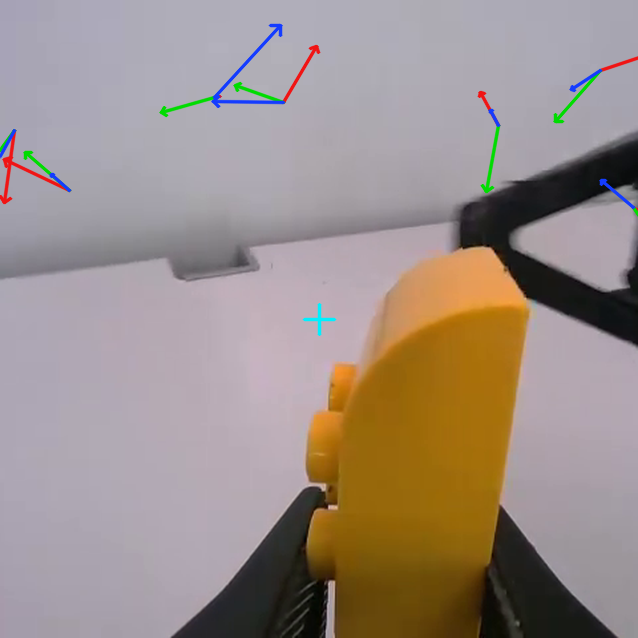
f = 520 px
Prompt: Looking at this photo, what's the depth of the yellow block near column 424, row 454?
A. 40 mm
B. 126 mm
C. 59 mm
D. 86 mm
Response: C. 59 mm

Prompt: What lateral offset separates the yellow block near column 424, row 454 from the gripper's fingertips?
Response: 4 mm to the right.

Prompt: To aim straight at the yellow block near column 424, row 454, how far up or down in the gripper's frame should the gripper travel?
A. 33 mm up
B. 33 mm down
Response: A. 33 mm up

